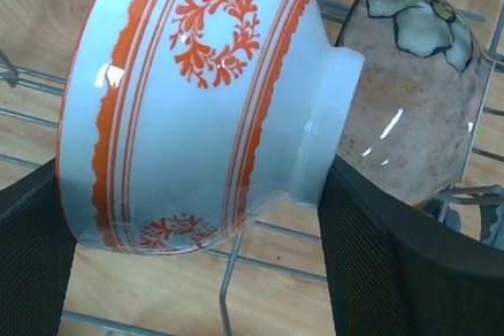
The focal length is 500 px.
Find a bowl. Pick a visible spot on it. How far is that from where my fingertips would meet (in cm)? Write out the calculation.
Where the fingertips would meet: at (201, 160), depth ≈ 14.9 cm
Bowl: at (213, 81), depth ≈ 10.8 cm
Forward = object depth - fingertip depth = 10.8 - 14.9 = -4.1 cm
Right of the fingertips ≈ 0.4 cm
Down from the fingertips ≈ -2.3 cm
Straight-line distance = sqrt(forward^2 + right^2 + down^2) = sqrt((-4.1)^2 + 0.4^2 + (-2.3)^2) = 4.7 cm
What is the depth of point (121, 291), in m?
0.357
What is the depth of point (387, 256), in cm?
8.4
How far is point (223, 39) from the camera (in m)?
0.109
